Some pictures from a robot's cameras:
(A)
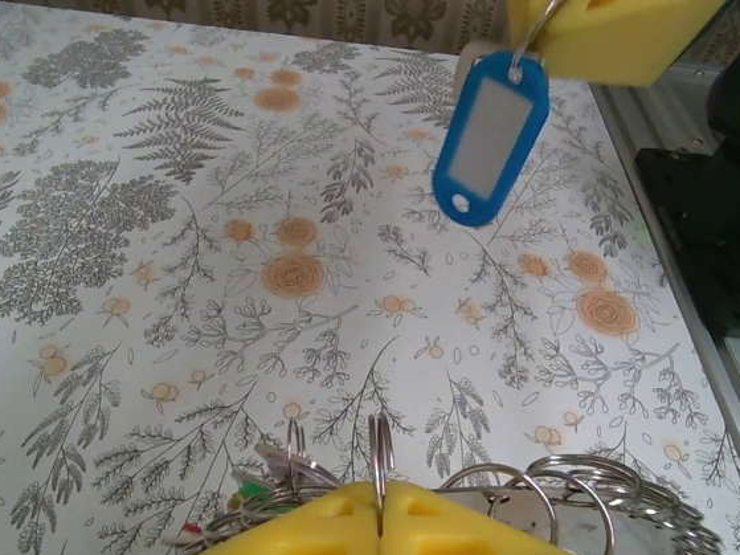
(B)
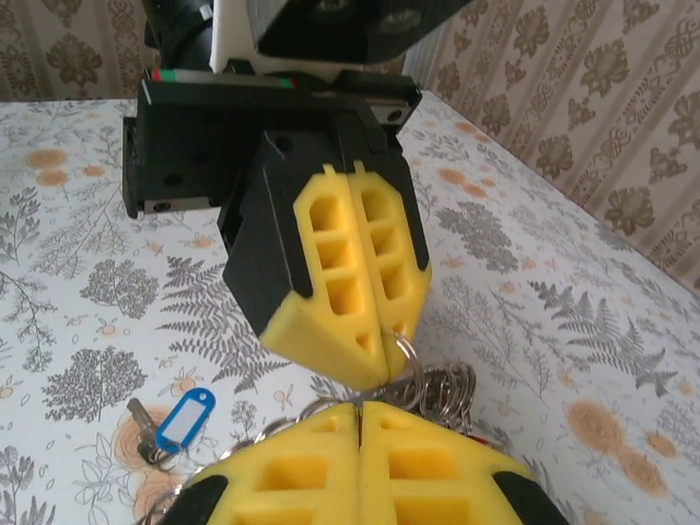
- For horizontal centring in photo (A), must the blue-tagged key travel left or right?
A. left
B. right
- A
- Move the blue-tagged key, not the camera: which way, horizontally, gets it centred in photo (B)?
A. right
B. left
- A
